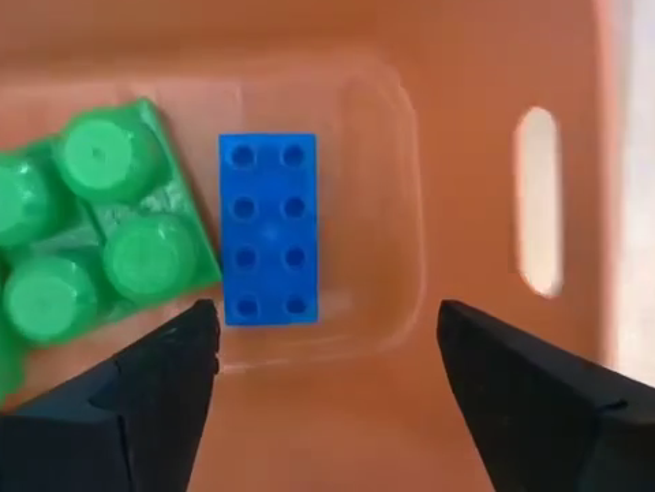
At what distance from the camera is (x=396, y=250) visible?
0.170 meters

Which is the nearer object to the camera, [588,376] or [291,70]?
[588,376]

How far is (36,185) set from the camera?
0.113 meters

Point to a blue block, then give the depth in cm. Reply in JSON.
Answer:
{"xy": [268, 228], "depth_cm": 12.8}

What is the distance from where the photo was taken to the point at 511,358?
0.079 m

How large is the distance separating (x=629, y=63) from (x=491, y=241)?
8.7 centimetres

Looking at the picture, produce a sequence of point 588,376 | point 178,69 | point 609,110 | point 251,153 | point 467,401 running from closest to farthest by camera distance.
point 588,376
point 467,401
point 251,153
point 178,69
point 609,110

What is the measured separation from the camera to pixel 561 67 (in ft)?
0.563

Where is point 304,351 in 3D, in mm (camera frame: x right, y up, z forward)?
(-9, -40, 168)

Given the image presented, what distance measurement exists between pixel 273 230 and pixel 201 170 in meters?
0.046

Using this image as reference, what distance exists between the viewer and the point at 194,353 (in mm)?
81

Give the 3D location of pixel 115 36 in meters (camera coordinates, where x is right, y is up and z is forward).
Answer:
(-0.064, 0.063, 0.128)

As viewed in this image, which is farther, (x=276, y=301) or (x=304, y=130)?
(x=304, y=130)

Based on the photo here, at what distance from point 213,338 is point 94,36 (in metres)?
0.100

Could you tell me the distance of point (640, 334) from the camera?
0.192 meters

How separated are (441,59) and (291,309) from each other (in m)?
0.098

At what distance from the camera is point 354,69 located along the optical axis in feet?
0.520

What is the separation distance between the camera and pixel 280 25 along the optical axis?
138mm
